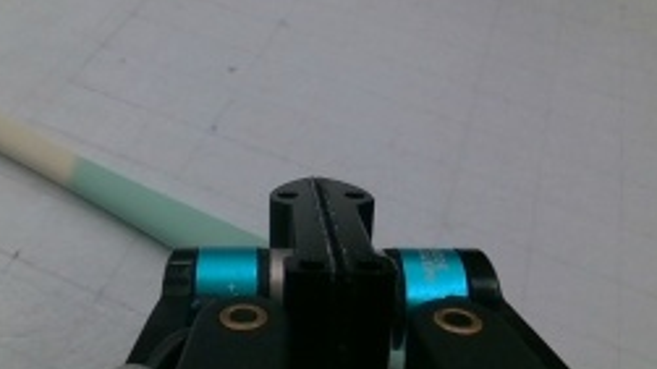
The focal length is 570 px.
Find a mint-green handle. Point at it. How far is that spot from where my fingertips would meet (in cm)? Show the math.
Where the fingertips would meet: at (313, 233), depth ≈ 11.2 cm
Mint-green handle: at (179, 226), depth ≈ 14.1 cm
Forward = object depth - fingertip depth = 14.1 - 11.2 = 2.9 cm
Right of the fingertips ≈ -3.1 cm
Down from the fingertips ≈ 0.0 cm
Distance = sqrt(forward^2 + right^2 + down^2) = sqrt(2.9^2 + (-3.1)^2 + 0.0^2) = 4.2 cm
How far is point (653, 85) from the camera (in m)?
0.200
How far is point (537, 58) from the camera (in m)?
0.202
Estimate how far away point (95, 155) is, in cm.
15.8
